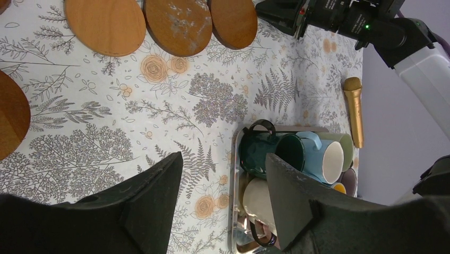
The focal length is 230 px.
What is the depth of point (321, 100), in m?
0.613
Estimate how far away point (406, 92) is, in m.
0.699
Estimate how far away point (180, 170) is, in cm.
14.3
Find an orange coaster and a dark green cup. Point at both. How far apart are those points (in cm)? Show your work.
Orange coaster: at (233, 12), depth ≈ 39.5 cm
Dark green cup: at (260, 143), depth ≈ 40.0 cm
Difference in the image plane ≈ 23.2 cm
Depth difference = 40.0 − 39.5 = 0.5 cm
Distance = √(difference in the image plane² + depth difference²) = √(23.2² + 0.5²) = 23.2 cm
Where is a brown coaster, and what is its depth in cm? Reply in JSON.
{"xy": [106, 21], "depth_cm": 27.6}
